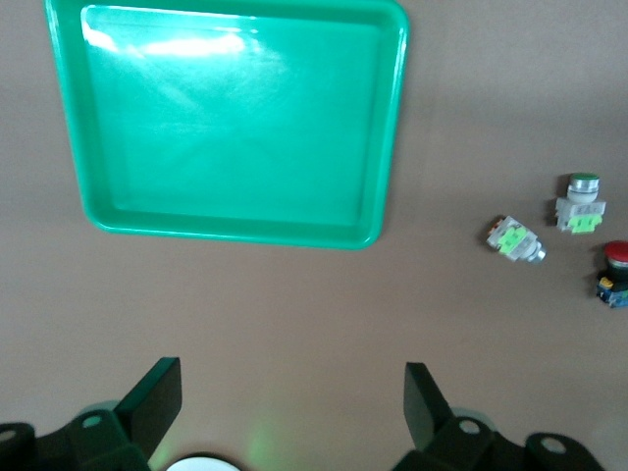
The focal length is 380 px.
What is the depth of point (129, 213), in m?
0.449
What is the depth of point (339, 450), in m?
0.619
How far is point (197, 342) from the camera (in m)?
0.530
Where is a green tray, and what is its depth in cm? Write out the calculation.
Position in the image: (230, 120)
Edge pixels: (68, 124), (395, 124)
Span in pixels = 395 - 68 = 327 px
Physical span ≈ 33.5 cm
Depth = focal length · physical span / span in pixels = 380 · 33.5 / 327 = 38.9 cm
